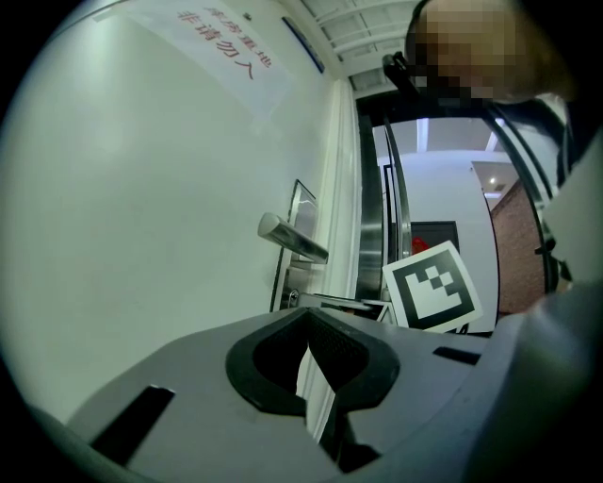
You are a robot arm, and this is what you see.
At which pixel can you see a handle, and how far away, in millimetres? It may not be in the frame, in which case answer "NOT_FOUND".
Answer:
(291, 239), 126 mm
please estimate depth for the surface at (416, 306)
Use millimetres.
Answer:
about 86 mm
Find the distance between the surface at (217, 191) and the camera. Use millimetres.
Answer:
about 127 mm
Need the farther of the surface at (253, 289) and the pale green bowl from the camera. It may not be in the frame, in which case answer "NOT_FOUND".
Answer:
NOT_FOUND
